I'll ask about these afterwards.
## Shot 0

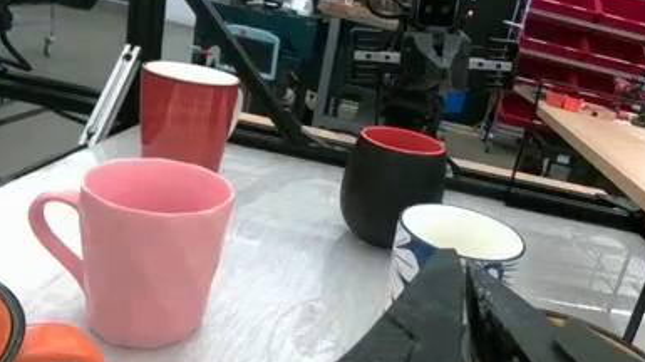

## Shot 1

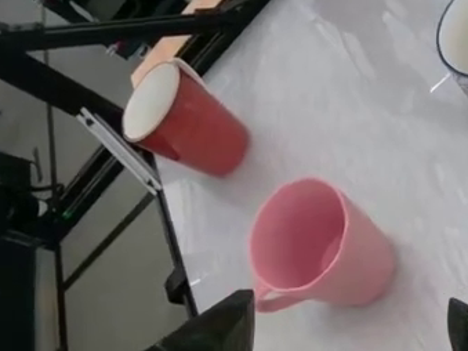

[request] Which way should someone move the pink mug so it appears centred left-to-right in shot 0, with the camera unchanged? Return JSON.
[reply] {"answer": "right"}
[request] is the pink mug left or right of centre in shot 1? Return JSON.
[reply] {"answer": "right"}
